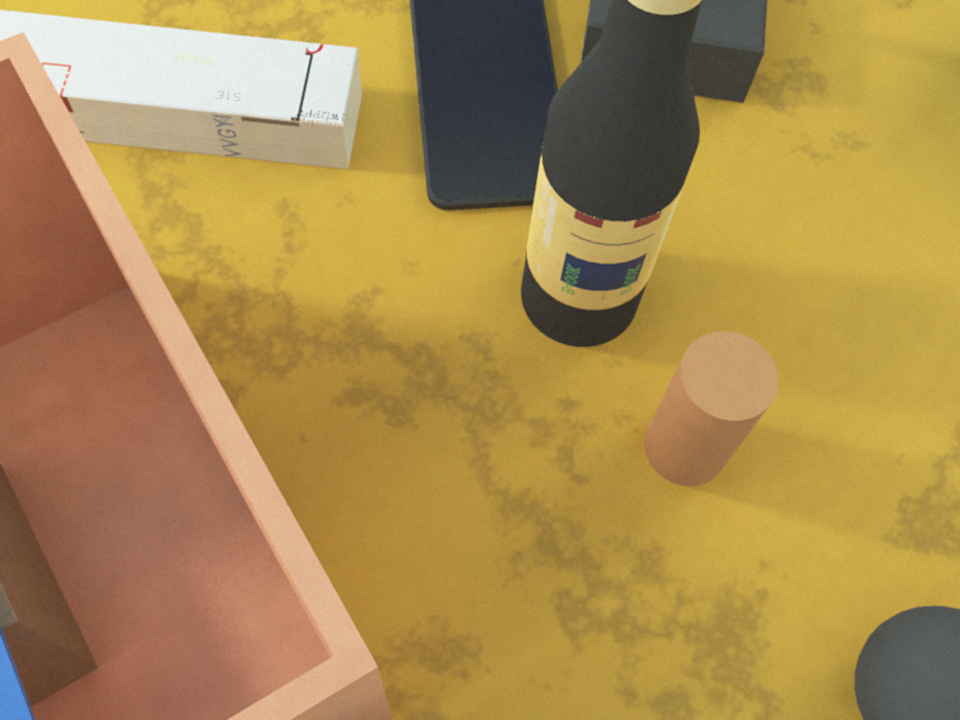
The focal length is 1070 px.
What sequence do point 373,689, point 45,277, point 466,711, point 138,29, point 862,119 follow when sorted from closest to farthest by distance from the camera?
point 373,689 < point 466,711 < point 45,277 < point 138,29 < point 862,119

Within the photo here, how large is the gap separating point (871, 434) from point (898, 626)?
4.50 inches

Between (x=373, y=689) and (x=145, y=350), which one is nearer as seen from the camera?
(x=373, y=689)

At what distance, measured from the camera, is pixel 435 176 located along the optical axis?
1.837ft

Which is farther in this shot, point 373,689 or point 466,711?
point 466,711

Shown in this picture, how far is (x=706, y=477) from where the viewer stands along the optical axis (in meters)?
0.49

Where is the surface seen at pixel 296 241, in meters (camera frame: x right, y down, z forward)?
(-0.094, -0.061, 0.549)

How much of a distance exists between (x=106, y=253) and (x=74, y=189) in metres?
0.05

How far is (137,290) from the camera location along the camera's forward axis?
0.34 metres

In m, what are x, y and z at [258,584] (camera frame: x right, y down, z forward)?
(-0.097, 0.099, 0.471)

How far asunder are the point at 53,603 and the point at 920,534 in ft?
1.26

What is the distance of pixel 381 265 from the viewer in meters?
0.55

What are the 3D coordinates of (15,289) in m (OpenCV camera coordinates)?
(-0.210, -0.032, 0.485)

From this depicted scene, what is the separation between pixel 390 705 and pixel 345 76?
30.8cm

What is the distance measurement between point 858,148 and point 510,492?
0.28 meters

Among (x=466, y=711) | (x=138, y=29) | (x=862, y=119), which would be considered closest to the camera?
(x=466, y=711)

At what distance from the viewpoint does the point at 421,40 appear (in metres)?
0.60

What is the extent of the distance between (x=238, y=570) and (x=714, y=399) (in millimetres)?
220

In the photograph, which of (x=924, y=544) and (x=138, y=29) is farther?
(x=138, y=29)

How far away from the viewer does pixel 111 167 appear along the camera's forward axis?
564 millimetres

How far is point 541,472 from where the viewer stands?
502 millimetres

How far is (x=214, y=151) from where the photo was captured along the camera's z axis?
0.57 metres

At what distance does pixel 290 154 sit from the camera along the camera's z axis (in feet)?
1.84
